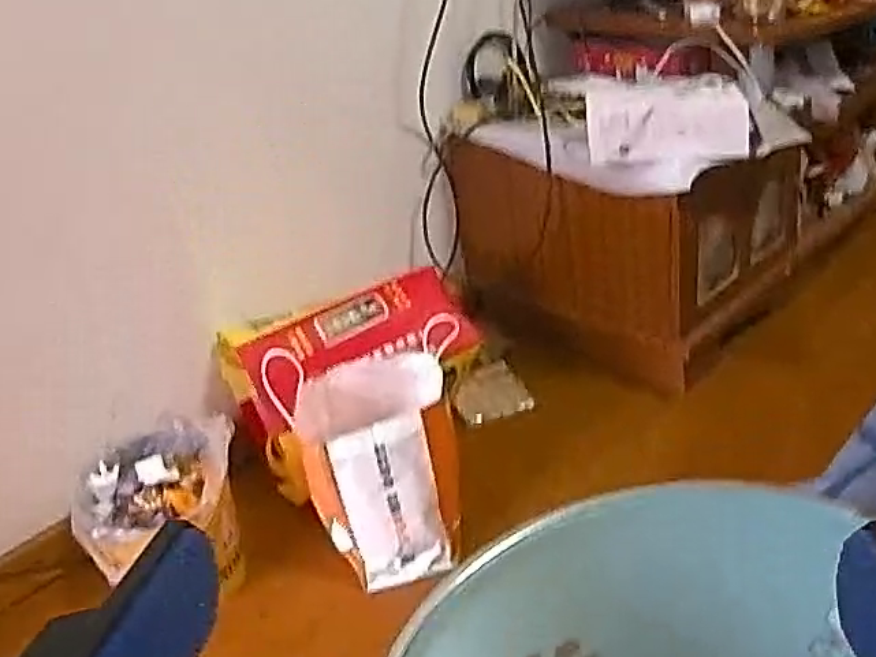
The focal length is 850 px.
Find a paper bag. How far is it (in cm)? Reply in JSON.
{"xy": [376, 432], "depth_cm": 98.3}
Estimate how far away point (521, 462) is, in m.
1.287
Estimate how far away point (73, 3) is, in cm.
95.6
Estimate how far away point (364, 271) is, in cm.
144.3
